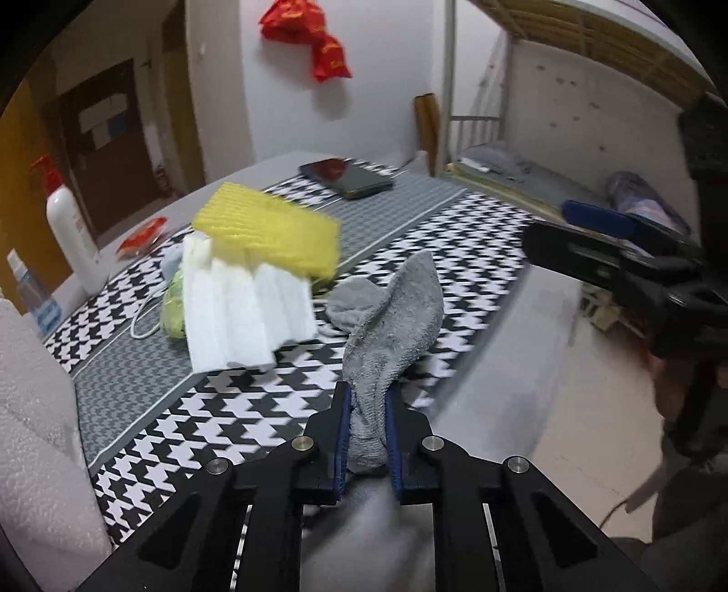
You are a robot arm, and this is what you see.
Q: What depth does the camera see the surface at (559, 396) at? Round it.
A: about 6 in
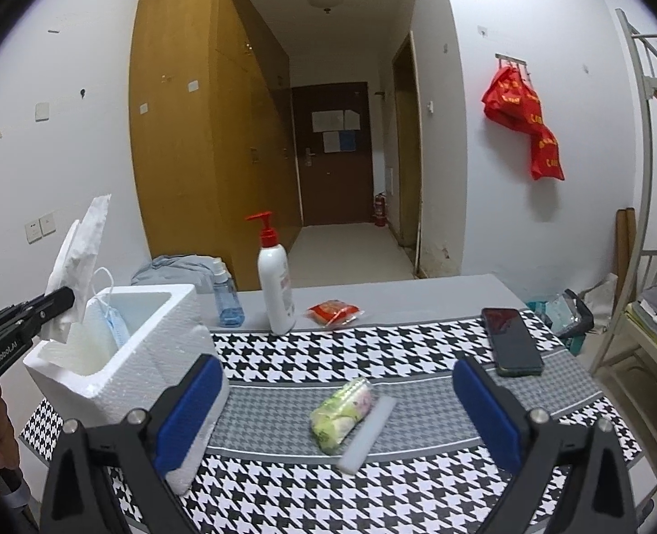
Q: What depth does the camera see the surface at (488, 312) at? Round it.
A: about 17 in
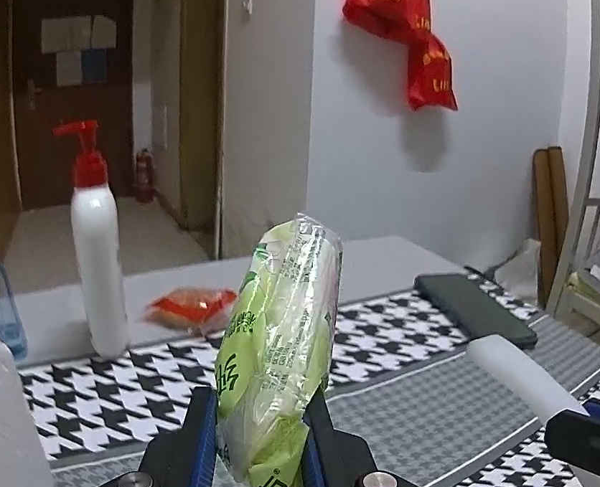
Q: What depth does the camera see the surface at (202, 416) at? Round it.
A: about 4 in
